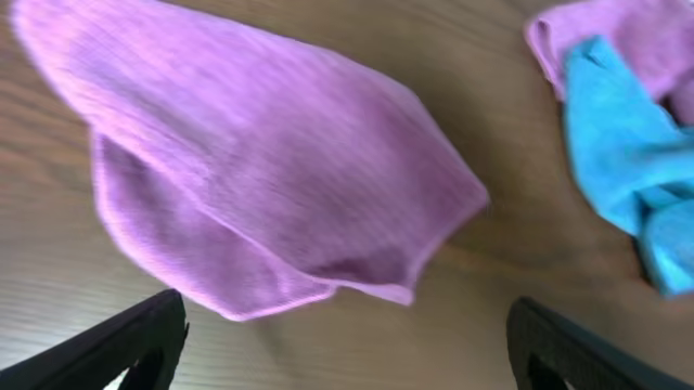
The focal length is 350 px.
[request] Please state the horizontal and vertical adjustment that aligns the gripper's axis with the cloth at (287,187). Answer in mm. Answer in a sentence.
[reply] To center the cloth at (287,187) on the tool axis, the gripper moves 38 mm to the left and 24 mm down.
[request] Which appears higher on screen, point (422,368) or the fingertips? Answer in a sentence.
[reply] The fingertips are higher in the picture.
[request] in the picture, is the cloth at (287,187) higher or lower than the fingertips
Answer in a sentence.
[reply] The cloth at (287,187) is higher in the picture.
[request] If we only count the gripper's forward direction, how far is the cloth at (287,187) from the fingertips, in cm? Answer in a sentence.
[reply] Projected onto the approach axis, the distance from the fingertips to the cloth at (287,187) comes to 14.5 cm.
